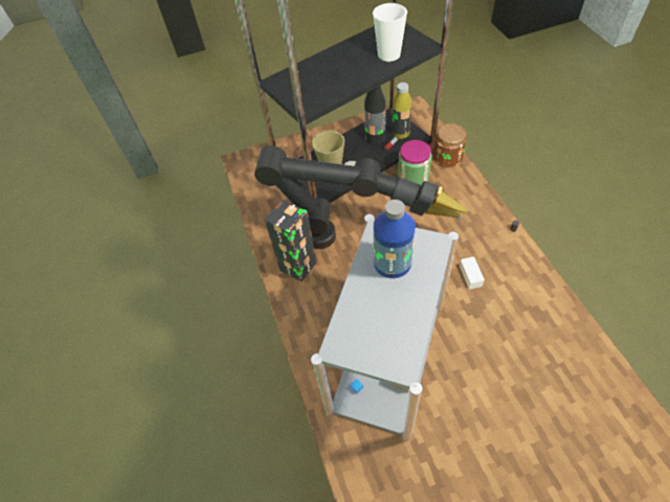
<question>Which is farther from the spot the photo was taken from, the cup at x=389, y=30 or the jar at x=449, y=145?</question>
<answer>The jar</answer>
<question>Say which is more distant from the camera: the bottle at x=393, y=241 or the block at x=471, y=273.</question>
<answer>The block</answer>
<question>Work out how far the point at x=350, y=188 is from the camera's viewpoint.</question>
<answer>Approx. 1.37 m</answer>
